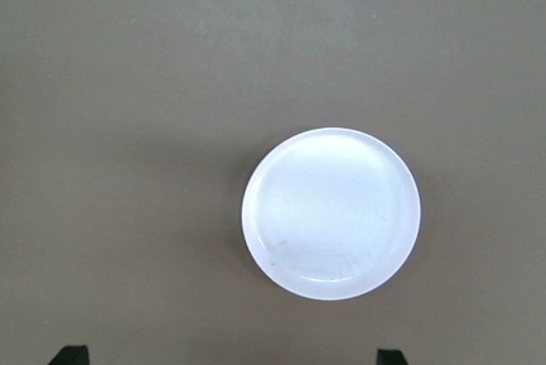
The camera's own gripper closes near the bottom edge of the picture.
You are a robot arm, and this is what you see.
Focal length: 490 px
Query: Is the white plate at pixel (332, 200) within a radius of 60 centimeters around the gripper fingertips?
Result: Yes.
